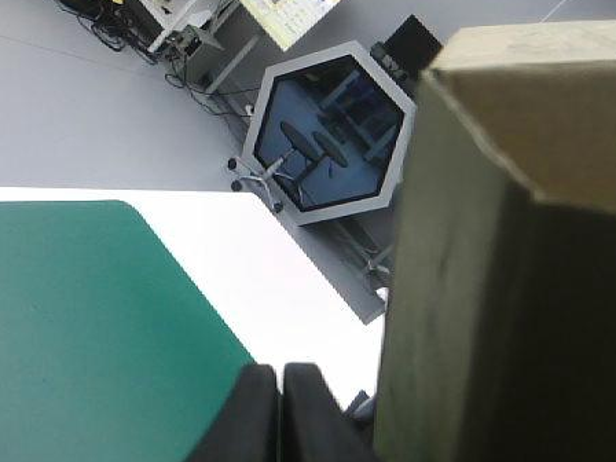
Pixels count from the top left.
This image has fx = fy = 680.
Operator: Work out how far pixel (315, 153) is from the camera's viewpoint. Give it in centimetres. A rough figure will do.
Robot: Looks like 366 centimetres.
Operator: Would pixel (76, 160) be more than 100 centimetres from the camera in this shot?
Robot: Yes
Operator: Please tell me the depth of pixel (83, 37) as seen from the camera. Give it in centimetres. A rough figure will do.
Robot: Depth: 349 centimetres.
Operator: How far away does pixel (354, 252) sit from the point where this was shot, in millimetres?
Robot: The camera is 3954 millimetres from pixel (354, 252).
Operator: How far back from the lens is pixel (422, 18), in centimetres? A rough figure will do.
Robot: It's roughly 389 centimetres from the lens.
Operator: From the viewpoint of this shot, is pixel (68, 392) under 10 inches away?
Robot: No
